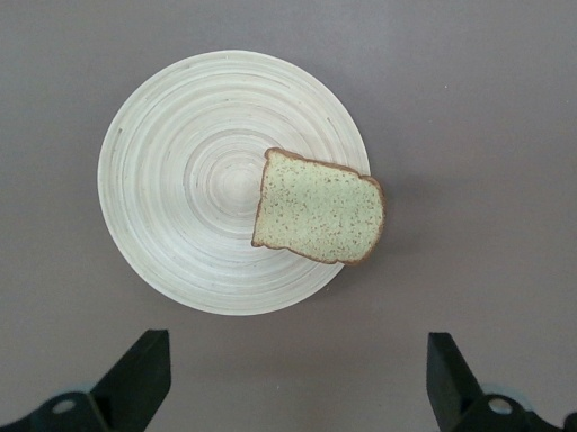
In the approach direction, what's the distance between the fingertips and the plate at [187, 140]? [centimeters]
The remaining forward travel before the fingers are even with the plate at [187, 140] is 33.5cm.
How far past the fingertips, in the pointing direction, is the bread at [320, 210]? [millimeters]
The along-axis distance from the fingertips to the bread at [320, 210] works out to 317mm.
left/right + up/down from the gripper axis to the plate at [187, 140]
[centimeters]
In the gripper frame, pointing the fingers straight at the plate at [187, 140] calls for a shift of 14.9cm left and 7.4cm up.
